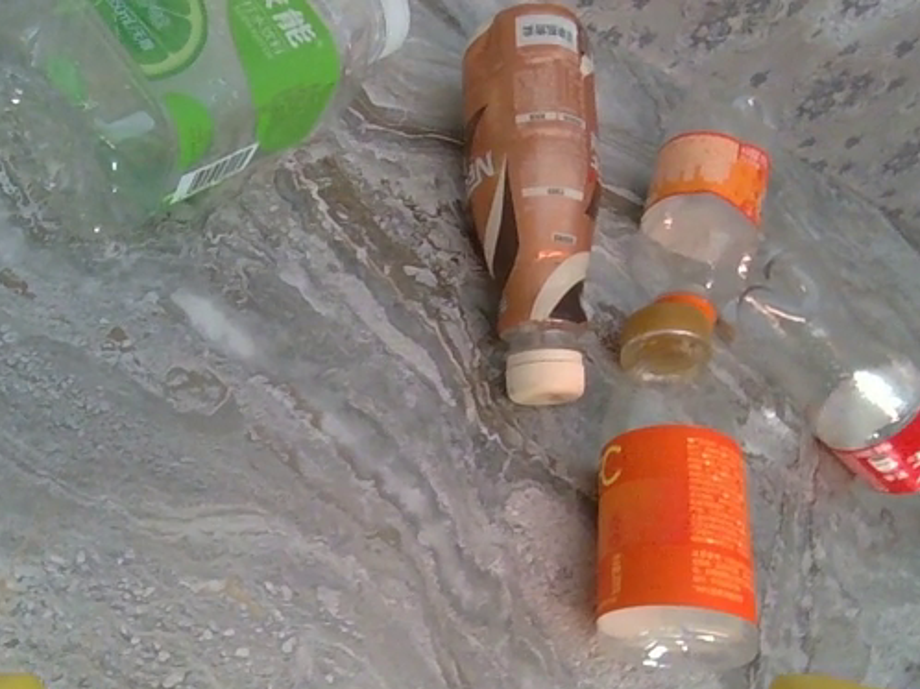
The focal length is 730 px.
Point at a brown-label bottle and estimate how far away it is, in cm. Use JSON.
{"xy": [534, 185], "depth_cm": 29.2}
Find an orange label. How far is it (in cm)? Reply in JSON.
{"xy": [673, 507], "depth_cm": 27.4}
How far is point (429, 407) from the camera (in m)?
0.292
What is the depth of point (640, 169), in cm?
41.7
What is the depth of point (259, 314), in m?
0.264
